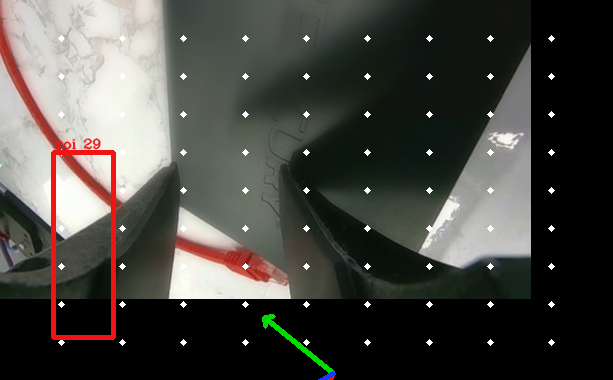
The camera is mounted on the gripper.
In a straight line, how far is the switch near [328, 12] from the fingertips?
6.6 cm

